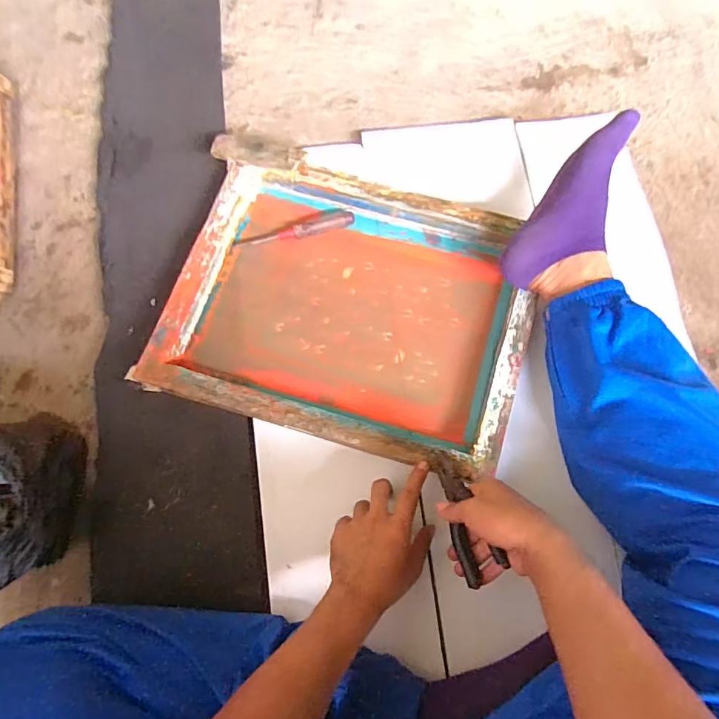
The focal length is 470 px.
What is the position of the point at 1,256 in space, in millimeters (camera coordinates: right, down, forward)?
(-494, -137, 687)

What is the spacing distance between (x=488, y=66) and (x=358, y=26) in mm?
223

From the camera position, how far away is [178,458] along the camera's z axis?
61.2 cm

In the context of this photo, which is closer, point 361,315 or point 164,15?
point 361,315

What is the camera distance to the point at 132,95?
0.771 meters

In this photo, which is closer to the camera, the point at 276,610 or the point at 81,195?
the point at 276,610

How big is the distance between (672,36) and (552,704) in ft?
3.198

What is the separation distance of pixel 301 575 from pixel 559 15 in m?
0.950

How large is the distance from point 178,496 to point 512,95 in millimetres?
774

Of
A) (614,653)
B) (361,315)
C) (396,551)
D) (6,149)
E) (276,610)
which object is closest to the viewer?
(614,653)

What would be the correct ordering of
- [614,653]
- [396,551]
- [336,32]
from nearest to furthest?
[614,653], [396,551], [336,32]

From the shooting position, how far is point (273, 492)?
1.922 feet

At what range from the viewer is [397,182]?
714 mm

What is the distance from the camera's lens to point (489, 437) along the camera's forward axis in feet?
1.832

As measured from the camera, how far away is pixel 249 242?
2.216ft

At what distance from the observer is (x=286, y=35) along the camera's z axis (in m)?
0.831

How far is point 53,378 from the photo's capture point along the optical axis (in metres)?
0.662

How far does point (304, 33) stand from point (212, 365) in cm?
59.0

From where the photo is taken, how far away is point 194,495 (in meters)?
0.598

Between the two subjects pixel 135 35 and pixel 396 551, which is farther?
pixel 135 35

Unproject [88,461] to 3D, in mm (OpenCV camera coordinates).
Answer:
(-348, 135, 611)

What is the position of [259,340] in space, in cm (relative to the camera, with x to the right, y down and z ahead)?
(-13.3, -2.2, 64.4)

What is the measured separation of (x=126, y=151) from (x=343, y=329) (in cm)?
42.6
